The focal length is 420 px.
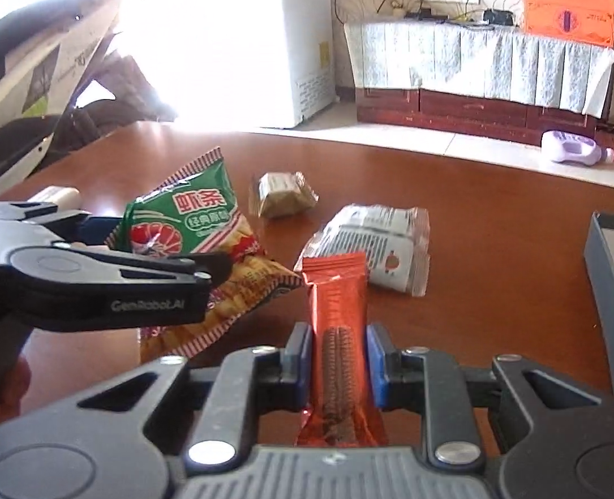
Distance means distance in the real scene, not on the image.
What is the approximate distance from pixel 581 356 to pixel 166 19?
92.18 inches

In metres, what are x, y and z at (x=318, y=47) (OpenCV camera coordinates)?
(0.051, -1.039, 2.005)

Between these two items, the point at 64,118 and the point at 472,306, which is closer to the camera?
the point at 472,306

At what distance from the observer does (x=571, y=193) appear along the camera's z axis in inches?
15.39

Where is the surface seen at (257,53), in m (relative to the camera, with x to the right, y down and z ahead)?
(-0.240, -0.908, 1.815)

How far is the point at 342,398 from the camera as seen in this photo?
0.111 m

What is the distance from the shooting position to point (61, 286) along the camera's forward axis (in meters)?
0.134

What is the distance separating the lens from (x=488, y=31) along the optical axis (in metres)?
1.456

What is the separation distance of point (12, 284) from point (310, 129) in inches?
76.28

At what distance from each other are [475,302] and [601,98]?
163.8 cm

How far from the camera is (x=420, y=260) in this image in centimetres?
29.6

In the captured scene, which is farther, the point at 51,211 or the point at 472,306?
the point at 472,306

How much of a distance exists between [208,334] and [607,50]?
1.791 metres

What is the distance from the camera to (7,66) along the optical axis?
2.642 feet

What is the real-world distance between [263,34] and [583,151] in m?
1.477

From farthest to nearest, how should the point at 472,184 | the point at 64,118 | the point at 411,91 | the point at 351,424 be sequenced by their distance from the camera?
the point at 411,91 > the point at 64,118 > the point at 472,184 > the point at 351,424

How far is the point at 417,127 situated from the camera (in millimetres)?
1881

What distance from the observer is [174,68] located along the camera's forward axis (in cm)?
210.0

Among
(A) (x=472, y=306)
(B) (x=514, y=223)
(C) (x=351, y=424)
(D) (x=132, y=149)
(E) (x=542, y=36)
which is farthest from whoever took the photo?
(E) (x=542, y=36)

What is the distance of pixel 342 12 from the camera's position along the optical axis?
2110mm

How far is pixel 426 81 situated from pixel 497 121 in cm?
36.5

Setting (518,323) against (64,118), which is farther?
(64,118)

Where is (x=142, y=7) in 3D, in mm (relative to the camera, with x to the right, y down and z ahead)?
(-925, -1308, 1917)
